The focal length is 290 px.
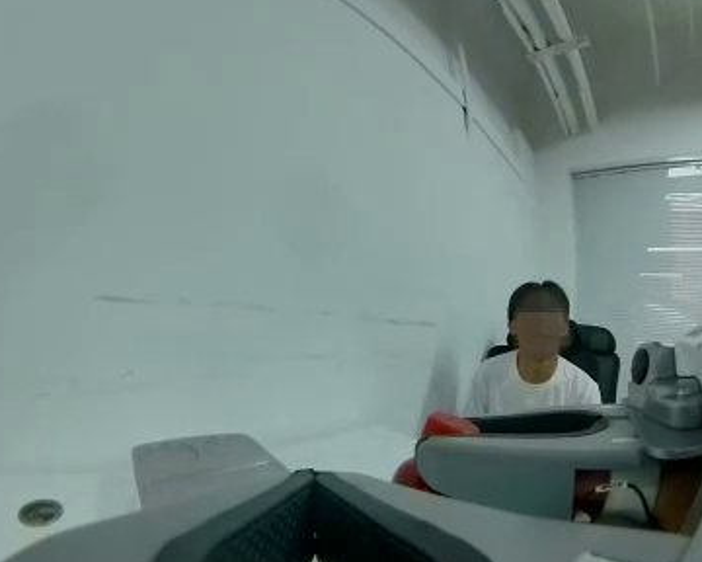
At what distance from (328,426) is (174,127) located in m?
0.768

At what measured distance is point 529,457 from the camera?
0.092 m

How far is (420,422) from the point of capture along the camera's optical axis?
998 millimetres

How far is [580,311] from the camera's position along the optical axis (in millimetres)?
1924

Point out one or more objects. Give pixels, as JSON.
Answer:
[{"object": "seated person", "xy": [541, 379]}]

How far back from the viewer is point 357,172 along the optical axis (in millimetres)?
825

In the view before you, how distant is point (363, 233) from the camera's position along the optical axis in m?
0.824

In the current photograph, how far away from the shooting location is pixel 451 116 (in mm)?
1279

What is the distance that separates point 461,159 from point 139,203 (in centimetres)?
127.1

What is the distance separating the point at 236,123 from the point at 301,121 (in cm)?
17.5

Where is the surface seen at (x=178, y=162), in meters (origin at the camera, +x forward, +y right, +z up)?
(0.498, -0.319, 0.236)

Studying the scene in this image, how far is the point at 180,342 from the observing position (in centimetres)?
47.8

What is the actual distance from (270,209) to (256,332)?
0.882ft

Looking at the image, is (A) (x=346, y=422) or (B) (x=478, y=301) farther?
(B) (x=478, y=301)

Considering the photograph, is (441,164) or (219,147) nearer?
(219,147)

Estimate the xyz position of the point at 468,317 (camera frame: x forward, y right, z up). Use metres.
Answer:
(1.260, 0.520, -0.148)

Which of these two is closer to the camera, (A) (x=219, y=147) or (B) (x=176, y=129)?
(B) (x=176, y=129)

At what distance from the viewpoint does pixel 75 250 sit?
0.366 m
